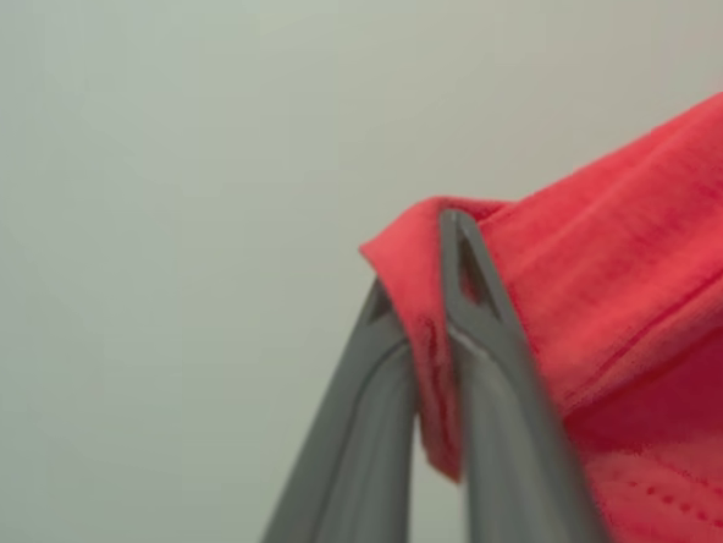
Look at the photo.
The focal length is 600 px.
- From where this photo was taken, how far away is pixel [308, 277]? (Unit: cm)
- About 47.3cm.
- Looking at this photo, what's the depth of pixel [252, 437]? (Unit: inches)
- About 20.0in.
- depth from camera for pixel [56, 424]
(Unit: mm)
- About 514mm.
